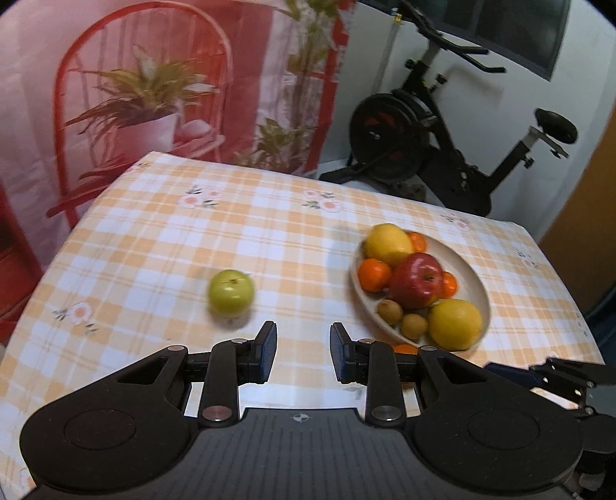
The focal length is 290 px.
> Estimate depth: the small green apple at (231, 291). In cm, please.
25.5
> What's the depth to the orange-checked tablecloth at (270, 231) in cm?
38.1
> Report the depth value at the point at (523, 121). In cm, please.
95.7
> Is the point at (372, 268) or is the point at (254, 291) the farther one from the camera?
point at (372, 268)
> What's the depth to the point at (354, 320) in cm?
30.1
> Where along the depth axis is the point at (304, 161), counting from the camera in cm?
102.9
